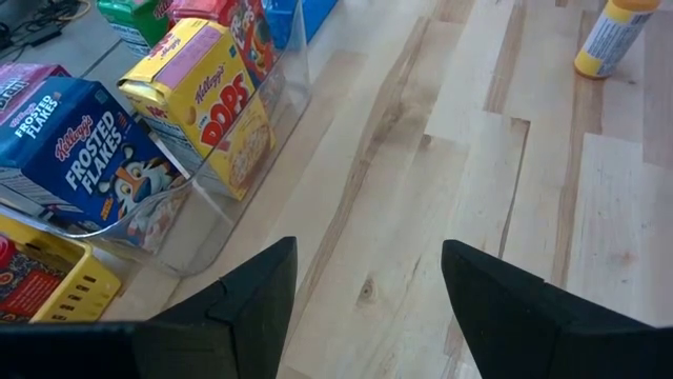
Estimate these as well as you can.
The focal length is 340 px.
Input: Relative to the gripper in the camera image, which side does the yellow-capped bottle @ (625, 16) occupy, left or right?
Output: right
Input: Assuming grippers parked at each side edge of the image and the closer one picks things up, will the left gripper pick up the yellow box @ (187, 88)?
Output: yes
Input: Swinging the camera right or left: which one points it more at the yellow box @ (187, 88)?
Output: left
